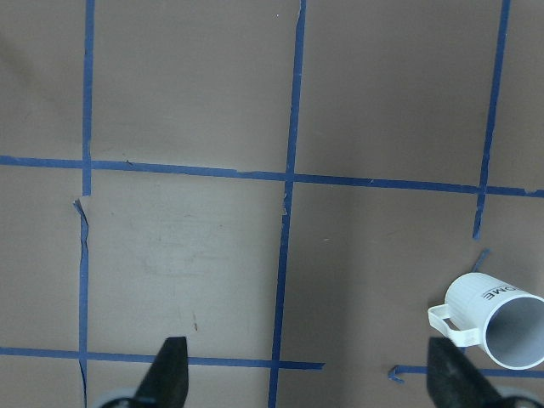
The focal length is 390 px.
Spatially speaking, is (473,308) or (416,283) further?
(416,283)

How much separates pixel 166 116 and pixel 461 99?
0.357 meters

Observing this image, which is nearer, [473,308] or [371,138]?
[473,308]

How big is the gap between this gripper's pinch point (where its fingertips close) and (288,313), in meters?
0.349

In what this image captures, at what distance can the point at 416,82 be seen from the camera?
1.558 ft

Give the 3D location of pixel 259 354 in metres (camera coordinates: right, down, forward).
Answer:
(-0.019, 0.191, 0.504)

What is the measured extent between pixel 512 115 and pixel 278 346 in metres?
0.409

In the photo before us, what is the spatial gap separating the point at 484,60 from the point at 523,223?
0.209m

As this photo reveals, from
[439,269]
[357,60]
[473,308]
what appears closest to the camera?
[473,308]

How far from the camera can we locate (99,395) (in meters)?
0.502

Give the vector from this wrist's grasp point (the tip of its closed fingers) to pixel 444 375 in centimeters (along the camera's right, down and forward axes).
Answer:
(4.4, -0.1, -3.0)

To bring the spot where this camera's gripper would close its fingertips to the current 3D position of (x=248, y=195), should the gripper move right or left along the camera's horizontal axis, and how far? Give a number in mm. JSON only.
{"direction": "left", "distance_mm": 44}

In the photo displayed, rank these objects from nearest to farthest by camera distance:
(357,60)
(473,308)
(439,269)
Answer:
1. (473,308)
2. (357,60)
3. (439,269)

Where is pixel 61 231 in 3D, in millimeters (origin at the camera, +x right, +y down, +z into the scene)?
(-258, 32, 477)

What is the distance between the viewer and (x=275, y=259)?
0.492 metres

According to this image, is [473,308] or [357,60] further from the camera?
[357,60]

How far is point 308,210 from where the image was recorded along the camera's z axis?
1.596 ft

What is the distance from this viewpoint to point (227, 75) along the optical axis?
0.465 m

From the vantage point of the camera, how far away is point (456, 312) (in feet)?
1.522

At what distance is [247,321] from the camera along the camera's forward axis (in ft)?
1.636

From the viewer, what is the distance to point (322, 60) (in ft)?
1.535

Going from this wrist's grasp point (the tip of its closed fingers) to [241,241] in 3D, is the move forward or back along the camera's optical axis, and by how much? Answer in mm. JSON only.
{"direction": "forward", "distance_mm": 327}

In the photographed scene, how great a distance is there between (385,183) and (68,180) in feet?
1.258

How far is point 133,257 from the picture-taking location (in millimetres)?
484

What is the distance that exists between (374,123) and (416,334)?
27.5cm

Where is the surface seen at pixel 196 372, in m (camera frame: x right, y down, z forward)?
(-0.099, 0.213, 0.503)

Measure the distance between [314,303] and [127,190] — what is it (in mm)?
269
